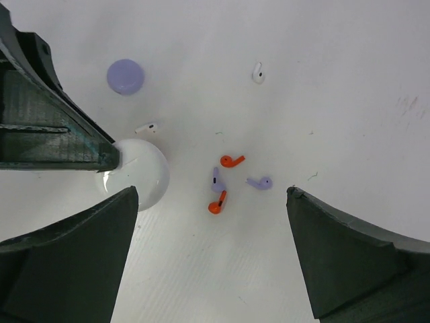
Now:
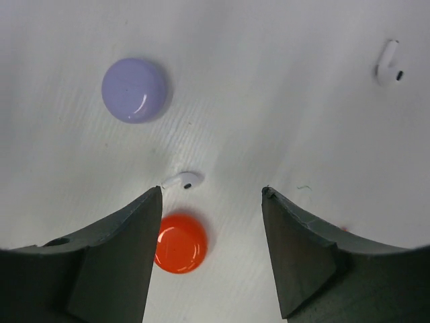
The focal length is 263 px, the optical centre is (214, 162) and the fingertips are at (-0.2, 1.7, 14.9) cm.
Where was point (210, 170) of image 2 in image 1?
[168, 121]
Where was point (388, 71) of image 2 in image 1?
[260, 77]
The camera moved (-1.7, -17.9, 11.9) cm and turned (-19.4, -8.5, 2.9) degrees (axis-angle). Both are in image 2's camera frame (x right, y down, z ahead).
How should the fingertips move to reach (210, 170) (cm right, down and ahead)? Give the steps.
In image 1: (168, 121)
Lens distortion: small
Without the rotation = (168, 121) rotated by (19.4, 8.5, -2.9) degrees = (200, 24)
Disparity in y = 24 - 170 = -146 px
Pixels from centre = 24 - 162 = -138 px
Depth = (focal length * move down - pixels from centre * move ahead) / disparity = (263 * (-17.9) - (-138) * 11.9) / (-146) = (-4707.7 - (-1642.2)) / (-146) = -3065.5 / (-146) = 21.0 cm
Right of the camera = (x - centre x) * depth / focal length = (210 - 214) * 21.0 / 263 = -0.3 cm
Down from the camera = (y - centre y) * depth / focal length = (170 - 162) * 21.0 / 263 = 0.6 cm
From the fingertips = (right, down, depth) - fingertips = (-0.3, 0.6, 21.0) - (-0.2, 1.7, 14.9) = (-0.1, -1.1, 6.1) cm
If I closed now, would that point be between the fingertips? no
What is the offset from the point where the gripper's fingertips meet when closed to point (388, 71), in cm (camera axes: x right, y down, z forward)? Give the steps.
In image 1: (260, 77)
Lens distortion: small
Without the rotation = (260, 77) rotated by (19.4, 8.5, -2.9) degrees = (308, -50)
Disparity in y = -50 - 71 = -121 px
Pixels from centre = -50 - 162 = -212 px
Depth = (focal length * move down - pixels from centre * move ahead) / disparity = (263 * (-17.9) - (-212) * 11.9) / (-121) = (-4707.7 - (-2522.8)) / (-121) = -2184.9 / (-121) = 18.1 cm
Right of the camera = (x - centre x) * depth / focal length = (388 - 214) * 18.1 / 263 = 12.0 cm
Down from the camera = (y - centre y) * depth / focal length = (71 - 162) * 18.1 / 263 = -6.3 cm
From the fingertips = (right, down, depth) - fingertips = (12.0, -6.3, 18.1) - (-0.2, 1.7, 14.9) = (12.2, -8.0, 3.2) cm
If I closed now, would that point be between the fingertips? no
